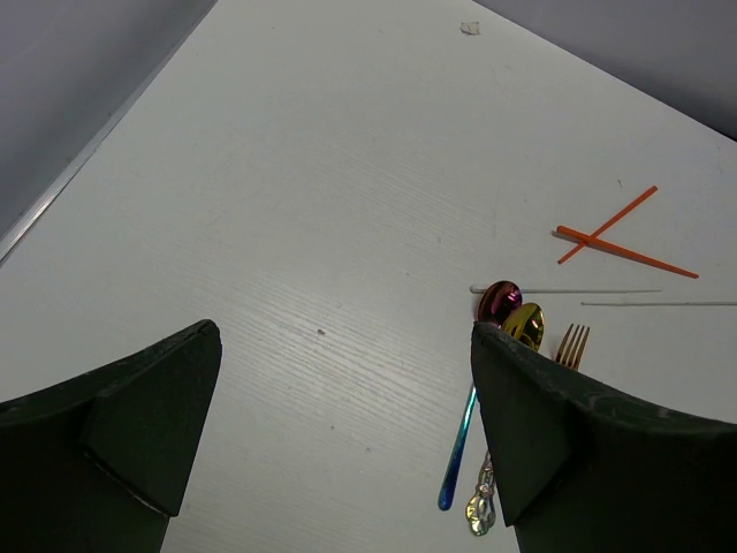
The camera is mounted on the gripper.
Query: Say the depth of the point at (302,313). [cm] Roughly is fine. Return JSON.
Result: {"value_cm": 40}
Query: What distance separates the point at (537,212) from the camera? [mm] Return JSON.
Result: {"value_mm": 494}
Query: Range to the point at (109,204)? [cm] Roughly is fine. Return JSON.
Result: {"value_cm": 39}
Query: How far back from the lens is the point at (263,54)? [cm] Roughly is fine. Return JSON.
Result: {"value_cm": 48}
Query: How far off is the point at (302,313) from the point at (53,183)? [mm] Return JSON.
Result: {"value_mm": 246}
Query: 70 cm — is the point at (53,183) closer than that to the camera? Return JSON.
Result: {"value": true}
